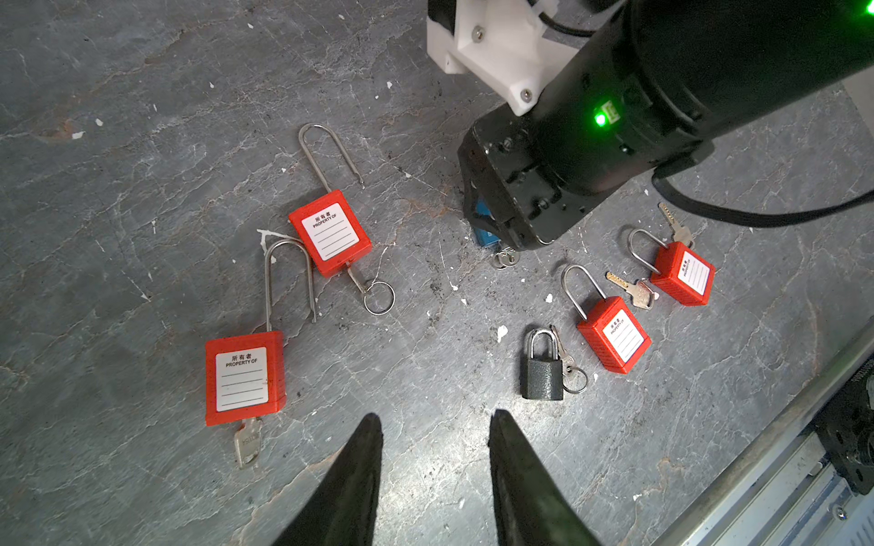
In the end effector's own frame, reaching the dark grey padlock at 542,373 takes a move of 83 millimetres right, 89 millimetres down and 109 millimetres forward.
